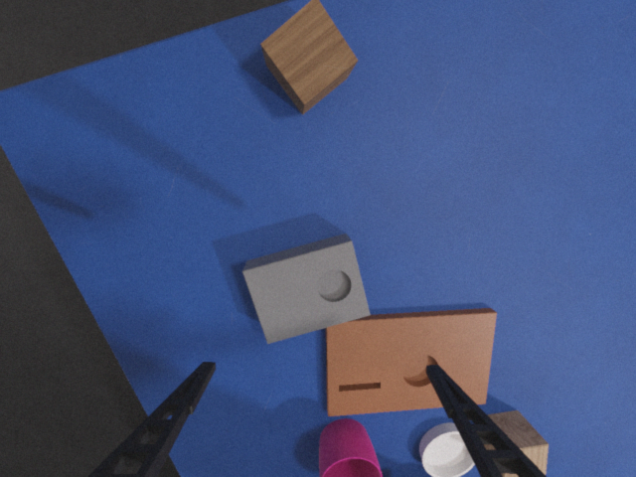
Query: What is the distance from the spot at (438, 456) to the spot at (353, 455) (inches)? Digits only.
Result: 4.1
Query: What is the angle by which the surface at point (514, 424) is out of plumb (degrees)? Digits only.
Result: 0
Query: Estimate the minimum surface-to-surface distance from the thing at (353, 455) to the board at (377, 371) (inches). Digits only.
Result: 0.4
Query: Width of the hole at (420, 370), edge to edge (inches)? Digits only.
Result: 1.2
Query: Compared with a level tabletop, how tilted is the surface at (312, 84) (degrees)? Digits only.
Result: 0
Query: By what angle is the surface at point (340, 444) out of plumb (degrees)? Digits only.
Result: 2
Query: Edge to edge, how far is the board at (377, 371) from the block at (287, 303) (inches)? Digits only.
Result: 0.2
